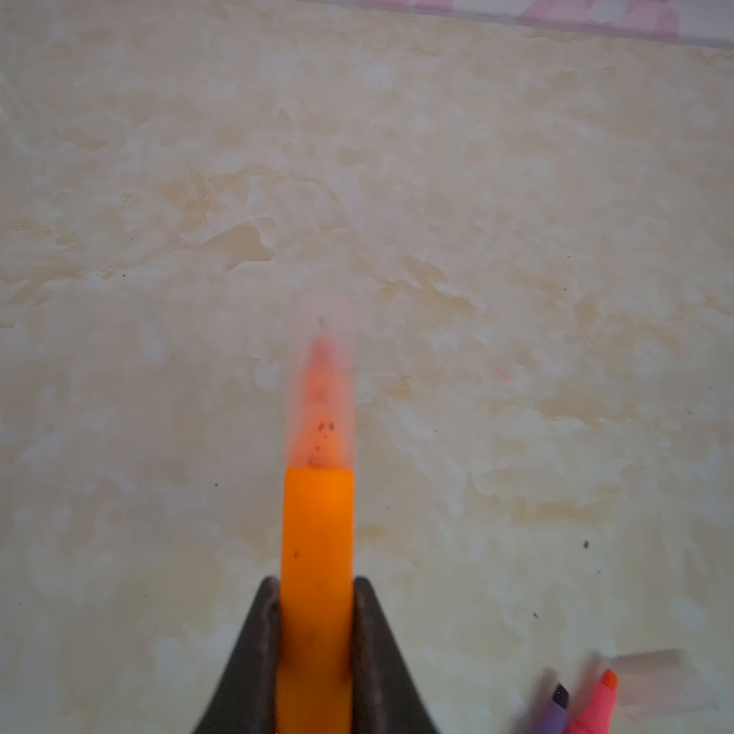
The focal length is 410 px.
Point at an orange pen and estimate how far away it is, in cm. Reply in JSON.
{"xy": [313, 679], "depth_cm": 6.9}
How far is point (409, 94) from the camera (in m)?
0.301
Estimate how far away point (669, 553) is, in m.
0.205
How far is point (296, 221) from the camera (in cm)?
26.1
